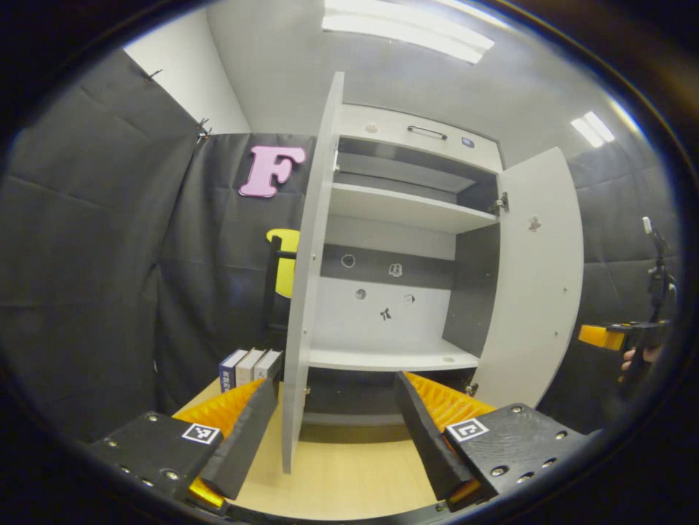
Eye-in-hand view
camera distance: the point at (411, 264) less than the point at (451, 176)? Answer: No.
How far is the shoe cabinet @ (397, 219) from me, looking through this camera? A rough figure will do. Answer: Around 82 centimetres.
Which sits further from the lens, the point at (494, 211) or the point at (145, 290)? Answer: The farther one is the point at (145, 290).
For the log: distance between the shoe cabinet @ (397, 219) and the point at (145, 290)? A rough figure will do. Answer: It's about 115 centimetres.
From the point at (330, 221), how far is the point at (451, 176)? A rough figure will do. Answer: roughly 49 centimetres
Which one's further back, the point at (330, 221) or the point at (290, 194)? Answer: The point at (290, 194) is further.
How far from the camera would you say the point at (162, 354) is? A rough figure will do. Answer: About 81 centimetres.
